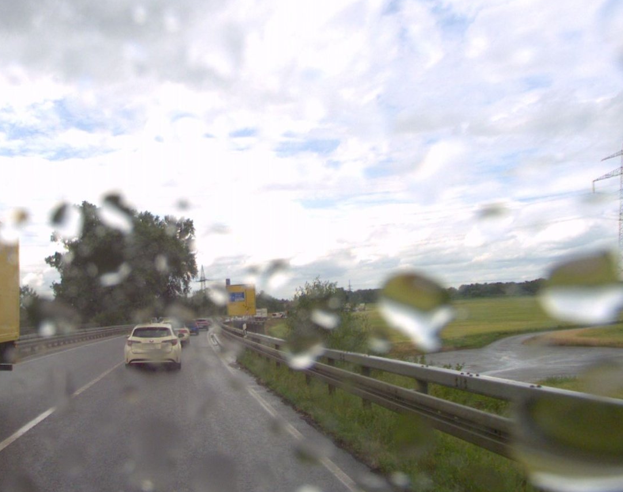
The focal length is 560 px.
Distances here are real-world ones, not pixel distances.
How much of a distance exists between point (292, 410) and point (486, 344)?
2637 inches

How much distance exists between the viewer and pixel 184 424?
7872 millimetres

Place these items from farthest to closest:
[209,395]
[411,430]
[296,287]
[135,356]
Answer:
1. [296,287]
2. [135,356]
3. [209,395]
4. [411,430]

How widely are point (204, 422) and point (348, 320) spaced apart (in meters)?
13.6

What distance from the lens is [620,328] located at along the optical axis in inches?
3154

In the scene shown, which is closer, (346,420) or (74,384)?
(346,420)

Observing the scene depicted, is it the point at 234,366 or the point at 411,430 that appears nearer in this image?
the point at 411,430

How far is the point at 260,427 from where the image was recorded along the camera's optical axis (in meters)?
7.74

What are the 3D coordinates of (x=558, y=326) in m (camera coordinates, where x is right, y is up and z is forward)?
(32.15, -11.40, 87.99)

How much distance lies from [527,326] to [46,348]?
7572 cm

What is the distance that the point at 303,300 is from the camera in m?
21.0

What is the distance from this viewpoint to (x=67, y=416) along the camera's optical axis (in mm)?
7984

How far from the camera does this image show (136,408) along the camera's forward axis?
9001mm

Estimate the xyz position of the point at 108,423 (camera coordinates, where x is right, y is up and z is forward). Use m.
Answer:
(-2.91, -2.55, 7.58)

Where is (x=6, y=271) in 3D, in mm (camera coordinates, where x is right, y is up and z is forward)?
(-5654, -397, 9497)

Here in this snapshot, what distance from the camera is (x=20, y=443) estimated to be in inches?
240

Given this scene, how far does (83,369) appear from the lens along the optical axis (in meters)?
16.0

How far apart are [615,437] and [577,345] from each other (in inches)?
1813

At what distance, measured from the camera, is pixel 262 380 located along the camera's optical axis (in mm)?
13621

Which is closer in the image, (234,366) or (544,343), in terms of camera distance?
(234,366)

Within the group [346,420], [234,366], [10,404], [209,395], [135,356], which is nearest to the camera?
[346,420]

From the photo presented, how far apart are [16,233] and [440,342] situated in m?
65.5

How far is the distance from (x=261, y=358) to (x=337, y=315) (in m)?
3.06
